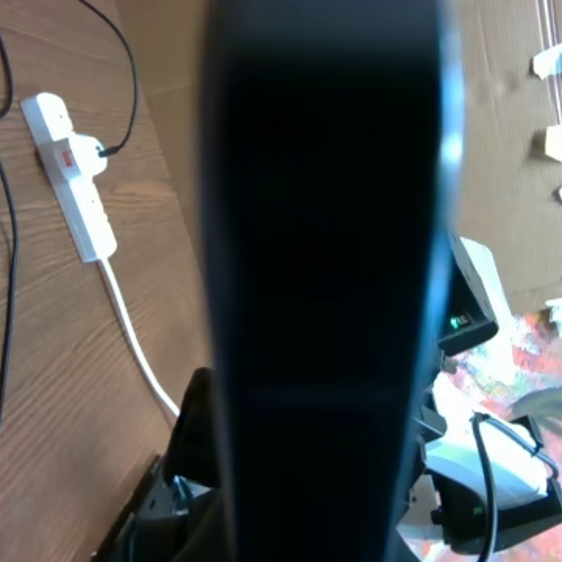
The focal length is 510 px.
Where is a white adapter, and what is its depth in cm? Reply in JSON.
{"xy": [75, 163], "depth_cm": 58.2}
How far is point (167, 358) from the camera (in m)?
0.804
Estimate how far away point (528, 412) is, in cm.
110.7
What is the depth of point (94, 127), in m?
0.742
